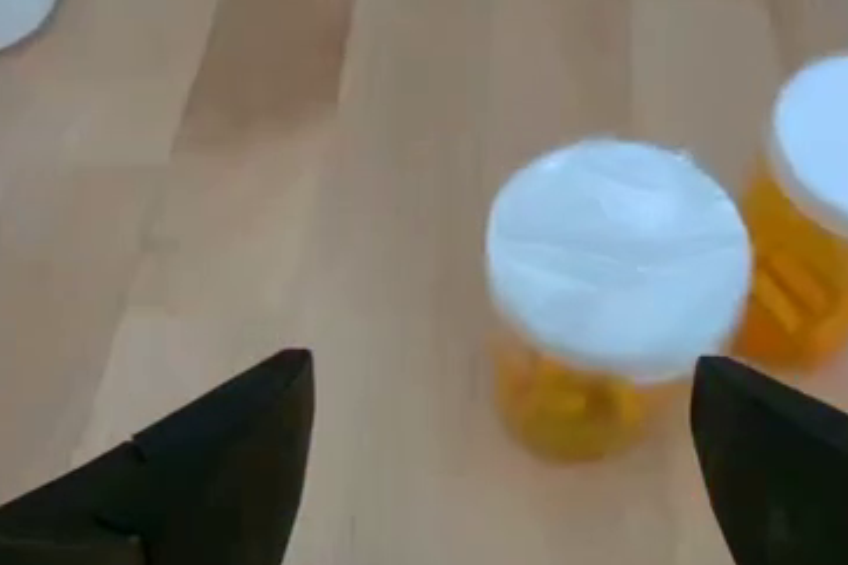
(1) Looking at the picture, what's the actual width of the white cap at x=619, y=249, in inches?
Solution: 1.7 inches
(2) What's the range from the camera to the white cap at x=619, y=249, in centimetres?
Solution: 12.2 centimetres
